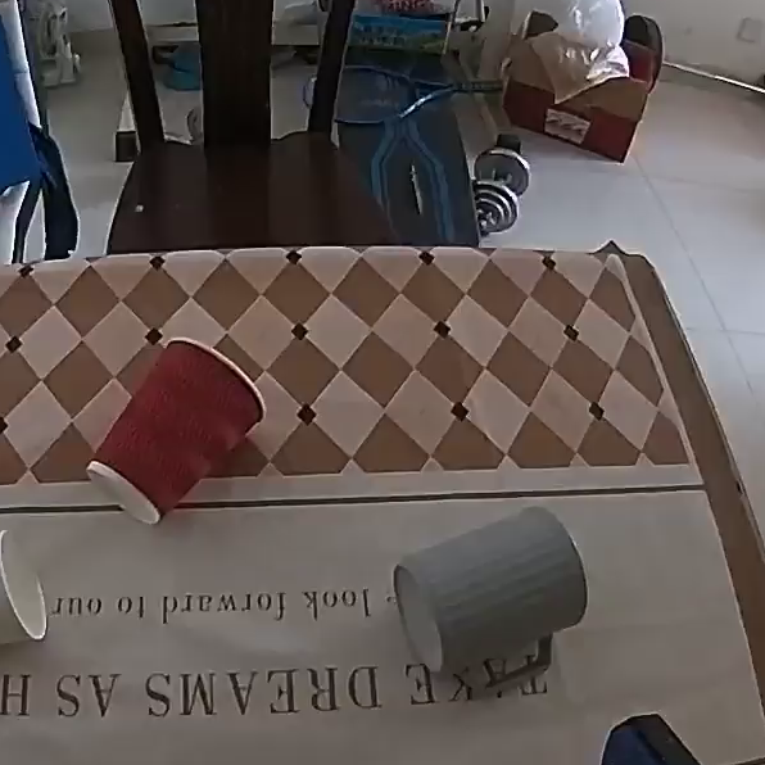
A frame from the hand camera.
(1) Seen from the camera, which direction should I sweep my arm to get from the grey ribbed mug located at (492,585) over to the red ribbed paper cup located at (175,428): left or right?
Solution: left
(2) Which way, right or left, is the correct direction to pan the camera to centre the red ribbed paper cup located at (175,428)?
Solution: left
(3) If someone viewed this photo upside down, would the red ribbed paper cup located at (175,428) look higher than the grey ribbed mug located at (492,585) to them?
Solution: no
